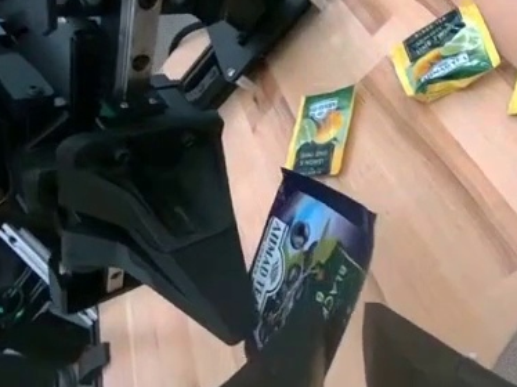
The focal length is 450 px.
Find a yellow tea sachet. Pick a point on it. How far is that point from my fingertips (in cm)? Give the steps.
Where the fingertips would meet: at (346, 320), depth ≈ 10.9 cm
Yellow tea sachet: at (447, 54), depth ≈ 30.3 cm
Forward = object depth - fingertip depth = 30.3 - 10.9 = 19.4 cm
Right of the fingertips ≈ 8.7 cm
Down from the fingertips ≈ -14.7 cm
Straight-line distance = √(forward² + right² + down²) = √(19.4² + 8.7² + (-14.7)²) = 25.8 cm
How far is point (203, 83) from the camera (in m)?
0.486
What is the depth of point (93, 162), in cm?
13.8
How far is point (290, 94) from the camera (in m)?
0.415
